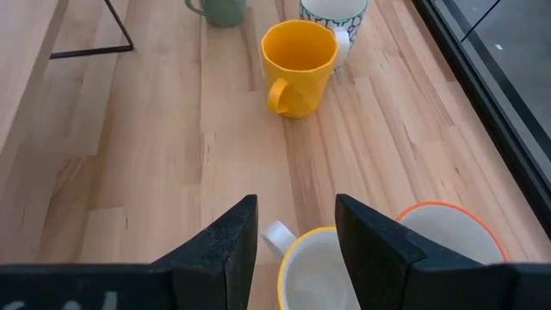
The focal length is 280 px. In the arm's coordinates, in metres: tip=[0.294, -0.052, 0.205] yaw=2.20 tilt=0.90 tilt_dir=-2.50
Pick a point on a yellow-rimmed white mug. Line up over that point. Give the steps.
Yellow-rimmed white mug: pixel (314, 271)
Spot straight below the gripper: (293, 259)
Offset right in the image ≈ 0.020 m
Offset up in the image ≈ -0.001 m
Image right, in the arm's axes = (cos(yaw), sin(yaw)) = (cos(2.20), sin(2.20)) = (-0.589, 0.808)
Image up, in the arm's axes = (-sin(yaw), cos(yaw)) = (-0.808, -0.589)
Move = offset right · image right + offset up · image up = 0.020 · (-0.589, 0.808) + (-0.001) · (-0.808, -0.589) = (-0.011, 0.017) m
New position = tip + move = (0.294, -0.052) + (-0.011, 0.017) = (0.283, -0.035) m
Distance to move = √((-0.011)² + 0.017²) = 0.02025 m
Lined up to begin with (within 0.02 m)? 0.02025 ≥ 0.02, so no
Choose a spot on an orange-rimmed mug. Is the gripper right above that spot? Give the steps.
Orange-rimmed mug: pixel (448, 232)
Spot straight below the gripper: (293, 259)
Offset right in the image ≈ 0.129 m
Offset up in the image ≈ 0.025 m
Image right, in the arm's axes = (cos(yaw), sin(yaw)) = (cos(2.20), sin(2.20)) = (-0.589, 0.808)
Image up, in the arm's axes = (-sin(yaw), cos(yaw)) = (-0.808, -0.589)
Move = offset right · image right + offset up · image up = 0.129 · (-0.589, 0.808) + 0.025 · (-0.808, -0.589) = (-0.096, 0.090) m
New position = tip + move = (0.294, -0.052) + (-0.096, 0.090) = (0.198, 0.038) m
Distance to move = √((-0.096)² + 0.090²) = 0.132 m
Lined up (within 0.02 m)? 0.132 ≥ 0.02, so no
